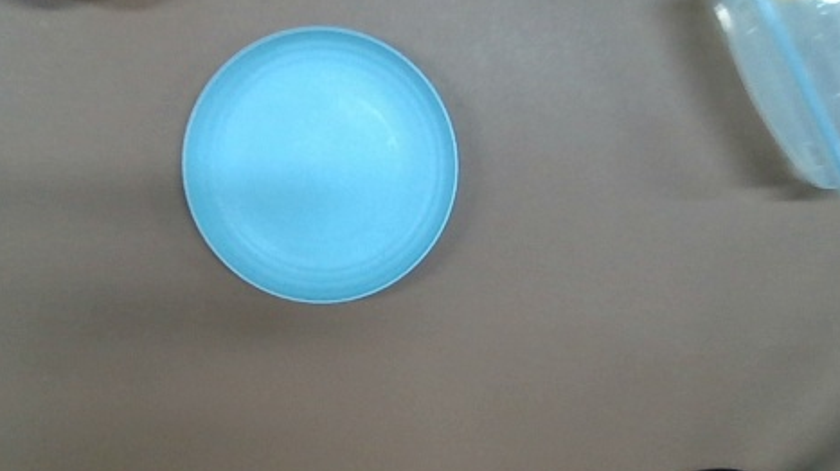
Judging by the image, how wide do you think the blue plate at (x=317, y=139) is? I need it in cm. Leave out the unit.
20.2
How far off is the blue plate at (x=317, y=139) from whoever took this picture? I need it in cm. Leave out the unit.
52.1
